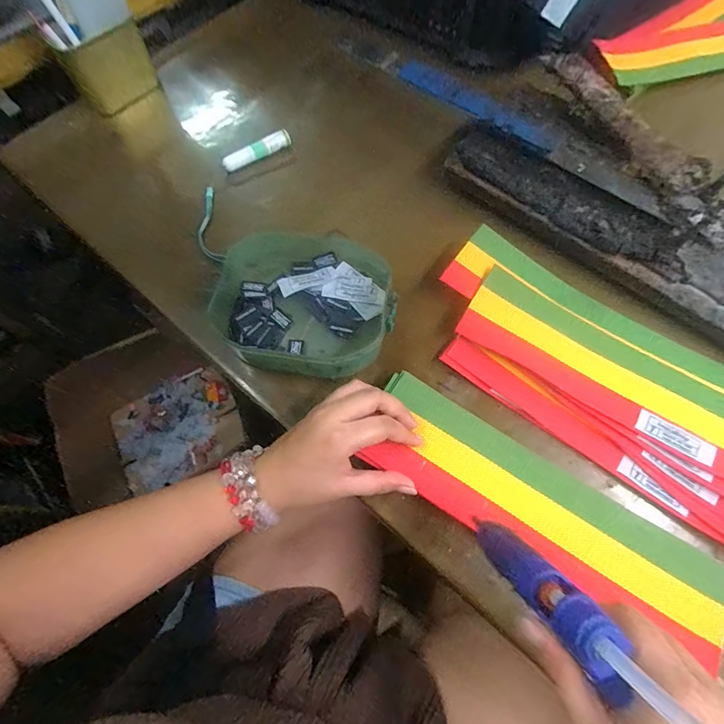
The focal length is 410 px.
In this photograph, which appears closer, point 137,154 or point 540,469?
point 540,469

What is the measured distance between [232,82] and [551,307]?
0.615m

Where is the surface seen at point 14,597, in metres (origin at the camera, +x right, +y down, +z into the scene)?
(-0.220, 0.149, 0.259)

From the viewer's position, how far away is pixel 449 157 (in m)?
0.445

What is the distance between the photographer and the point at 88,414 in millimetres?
1075

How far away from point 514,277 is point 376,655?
386 millimetres

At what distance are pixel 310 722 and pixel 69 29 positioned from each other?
745 millimetres

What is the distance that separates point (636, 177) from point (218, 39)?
64.3 centimetres

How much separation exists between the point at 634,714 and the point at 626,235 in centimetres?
37.5

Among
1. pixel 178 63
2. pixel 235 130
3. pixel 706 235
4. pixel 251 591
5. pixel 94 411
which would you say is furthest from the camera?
pixel 94 411

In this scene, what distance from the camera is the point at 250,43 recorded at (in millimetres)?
674

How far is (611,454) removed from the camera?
0.346m

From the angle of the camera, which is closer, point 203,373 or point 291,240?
point 291,240

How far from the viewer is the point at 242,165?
494 mm

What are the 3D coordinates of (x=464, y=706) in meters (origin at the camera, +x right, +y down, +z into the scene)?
(0.110, 0.370, 0.437)

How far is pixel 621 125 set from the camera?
40.3cm

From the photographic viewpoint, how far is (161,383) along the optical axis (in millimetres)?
1137

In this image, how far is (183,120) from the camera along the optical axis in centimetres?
62.3

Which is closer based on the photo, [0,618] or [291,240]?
[0,618]

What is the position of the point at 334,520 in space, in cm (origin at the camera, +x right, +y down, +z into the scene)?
(-3.1, 18.1, 46.4)

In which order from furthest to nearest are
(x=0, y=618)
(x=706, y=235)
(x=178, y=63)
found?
(x=178, y=63), (x=706, y=235), (x=0, y=618)

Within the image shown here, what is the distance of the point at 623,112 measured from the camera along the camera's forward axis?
0.413 metres

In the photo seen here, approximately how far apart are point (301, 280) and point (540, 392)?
0.250 m
